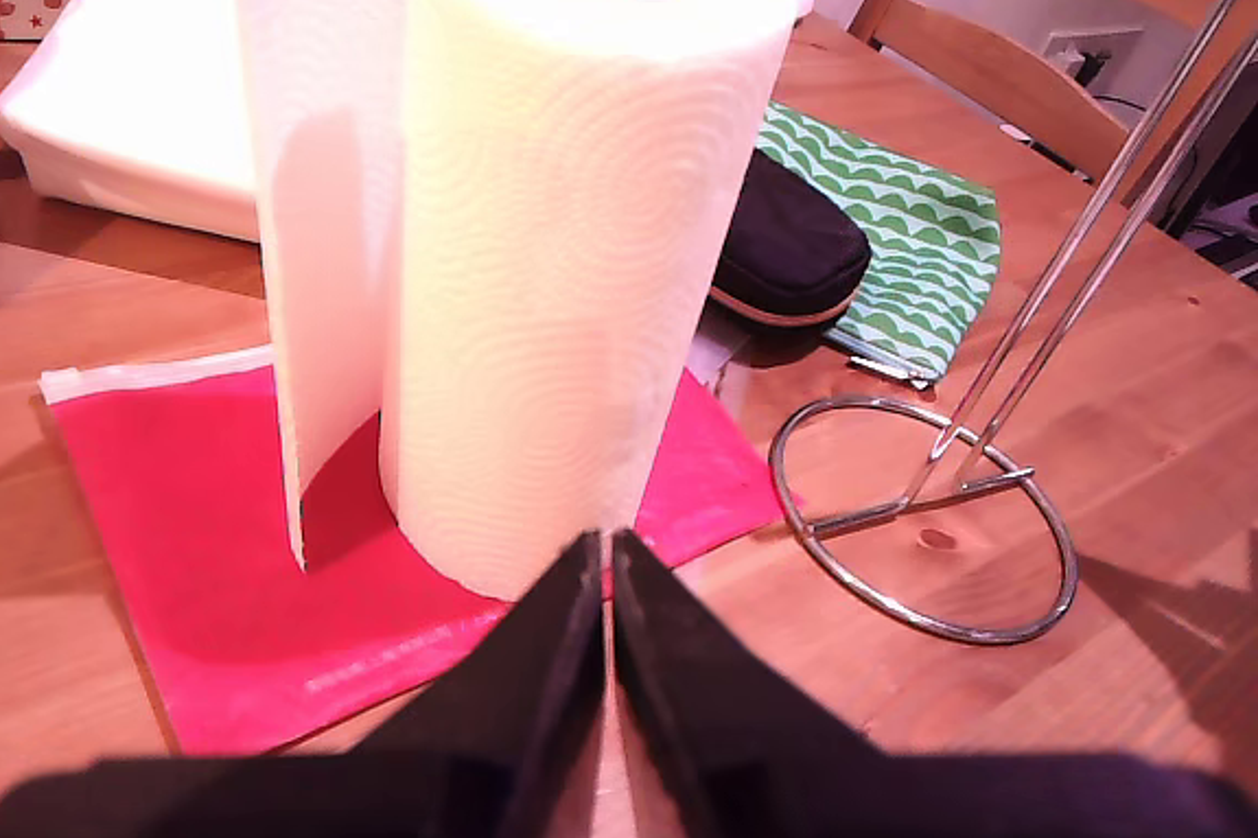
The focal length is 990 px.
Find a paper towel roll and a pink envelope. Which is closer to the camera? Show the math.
Paper towel roll: pixel (585, 44), depth ≈ 20.7 cm
Pink envelope: pixel (268, 650), depth ≈ 31.4 cm
Depths: 20.7 < 31.4
Answer: paper towel roll
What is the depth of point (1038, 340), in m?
0.575
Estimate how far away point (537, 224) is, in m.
0.238
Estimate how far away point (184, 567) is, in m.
0.329
